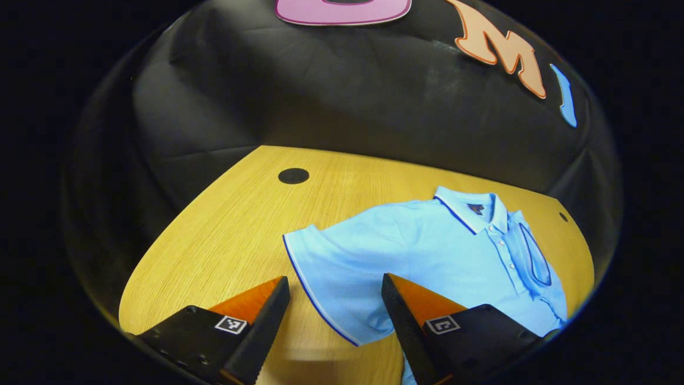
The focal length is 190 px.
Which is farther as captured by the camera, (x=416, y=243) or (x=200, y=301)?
(x=416, y=243)

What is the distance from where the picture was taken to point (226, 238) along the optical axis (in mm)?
183

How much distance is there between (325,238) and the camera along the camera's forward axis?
19.7 cm

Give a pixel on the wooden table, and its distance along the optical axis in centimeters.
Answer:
(227, 231), 19.2 centimeters

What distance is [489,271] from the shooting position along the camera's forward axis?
0.527ft

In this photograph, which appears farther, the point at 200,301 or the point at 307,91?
the point at 307,91

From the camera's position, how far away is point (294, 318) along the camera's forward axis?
4.71 inches

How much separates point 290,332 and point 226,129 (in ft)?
1.503

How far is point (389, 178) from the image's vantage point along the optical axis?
33.7 cm

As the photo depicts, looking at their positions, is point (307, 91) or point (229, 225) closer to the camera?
point (229, 225)

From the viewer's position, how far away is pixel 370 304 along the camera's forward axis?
13.5cm

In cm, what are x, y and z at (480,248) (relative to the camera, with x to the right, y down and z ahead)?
(18.8, 8.2, 19.6)

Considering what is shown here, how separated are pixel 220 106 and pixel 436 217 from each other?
0.503 metres

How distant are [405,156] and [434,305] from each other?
363 mm

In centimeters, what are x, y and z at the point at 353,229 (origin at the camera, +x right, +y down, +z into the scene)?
(1.3, 4.9, 21.5)

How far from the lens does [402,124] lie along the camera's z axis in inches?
13.66

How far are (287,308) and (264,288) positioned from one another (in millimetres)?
38

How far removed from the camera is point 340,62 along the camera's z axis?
278 millimetres

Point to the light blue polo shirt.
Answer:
(428, 249)
